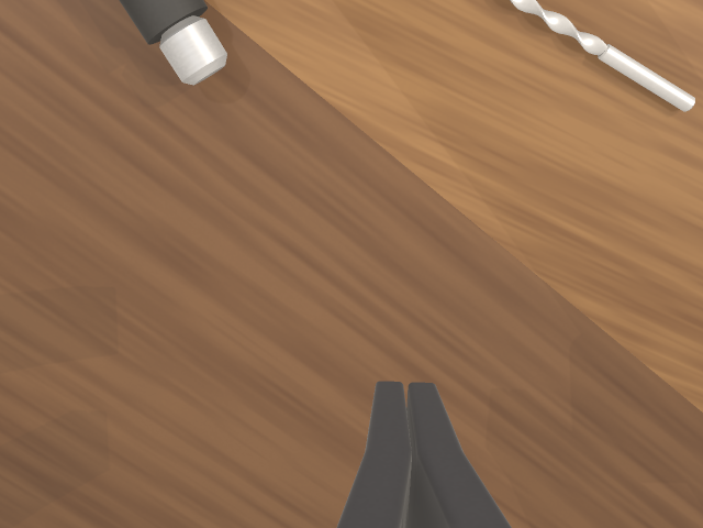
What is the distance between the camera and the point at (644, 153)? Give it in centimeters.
19.1 cm

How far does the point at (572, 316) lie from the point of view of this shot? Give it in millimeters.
207 mm

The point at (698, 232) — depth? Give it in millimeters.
199 mm

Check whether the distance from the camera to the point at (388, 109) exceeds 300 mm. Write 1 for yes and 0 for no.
0

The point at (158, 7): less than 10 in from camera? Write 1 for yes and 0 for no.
1

